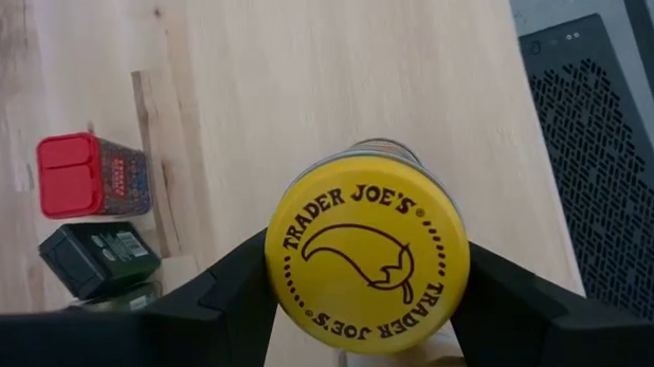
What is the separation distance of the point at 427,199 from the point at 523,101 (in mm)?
166

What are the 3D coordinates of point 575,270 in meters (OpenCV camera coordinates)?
(0.142, 0.050, 0.192)

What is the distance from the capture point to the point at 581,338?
0.169 feet

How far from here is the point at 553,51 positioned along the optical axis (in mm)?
538

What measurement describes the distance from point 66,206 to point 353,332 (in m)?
0.279

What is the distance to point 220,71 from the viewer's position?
0.673ft

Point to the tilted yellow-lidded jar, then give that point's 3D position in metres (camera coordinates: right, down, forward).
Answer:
(366, 263), at (0.009, 0.018, 0.078)

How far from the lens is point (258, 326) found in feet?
0.257

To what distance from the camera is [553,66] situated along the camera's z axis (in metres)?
0.536

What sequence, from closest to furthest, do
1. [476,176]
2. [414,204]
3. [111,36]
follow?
[414,204] → [476,176] → [111,36]

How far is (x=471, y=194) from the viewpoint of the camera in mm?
196

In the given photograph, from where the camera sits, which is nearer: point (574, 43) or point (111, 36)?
point (111, 36)

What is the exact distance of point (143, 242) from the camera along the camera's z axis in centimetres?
33.3

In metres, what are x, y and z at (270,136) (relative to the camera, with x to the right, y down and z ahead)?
(-0.033, -0.027, 0.201)

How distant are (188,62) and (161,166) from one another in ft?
0.370

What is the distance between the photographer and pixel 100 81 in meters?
0.359

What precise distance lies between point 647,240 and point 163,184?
2.229 feet

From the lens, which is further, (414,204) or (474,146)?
(474,146)
